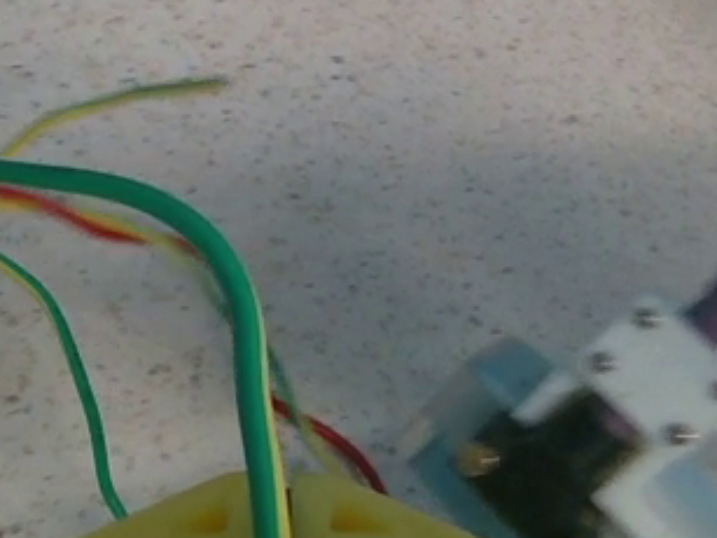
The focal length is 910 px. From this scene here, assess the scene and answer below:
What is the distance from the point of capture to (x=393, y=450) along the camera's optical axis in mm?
264

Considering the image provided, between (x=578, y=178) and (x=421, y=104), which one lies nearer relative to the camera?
(x=421, y=104)

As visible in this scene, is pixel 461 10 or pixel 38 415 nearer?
pixel 38 415

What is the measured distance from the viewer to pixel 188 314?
25.0 cm

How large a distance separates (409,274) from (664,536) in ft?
0.53

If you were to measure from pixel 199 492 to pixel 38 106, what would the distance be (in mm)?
199

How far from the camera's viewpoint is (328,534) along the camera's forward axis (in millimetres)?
80

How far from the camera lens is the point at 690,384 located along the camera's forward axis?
0.14 metres

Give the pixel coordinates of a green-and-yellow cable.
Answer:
(239,314)

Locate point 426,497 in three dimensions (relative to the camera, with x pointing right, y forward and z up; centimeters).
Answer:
(1.8, 26.2, -6.3)

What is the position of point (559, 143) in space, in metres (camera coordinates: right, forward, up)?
(0.079, 0.367, 0.050)

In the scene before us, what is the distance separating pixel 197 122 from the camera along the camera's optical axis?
28.1 centimetres

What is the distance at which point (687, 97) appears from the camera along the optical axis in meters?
0.43

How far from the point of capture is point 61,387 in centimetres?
22.3

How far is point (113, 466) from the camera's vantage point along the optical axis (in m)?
0.22

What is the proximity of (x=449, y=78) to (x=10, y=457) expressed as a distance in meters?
0.22

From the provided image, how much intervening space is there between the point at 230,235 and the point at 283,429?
0.195ft

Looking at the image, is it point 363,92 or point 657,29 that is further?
point 657,29
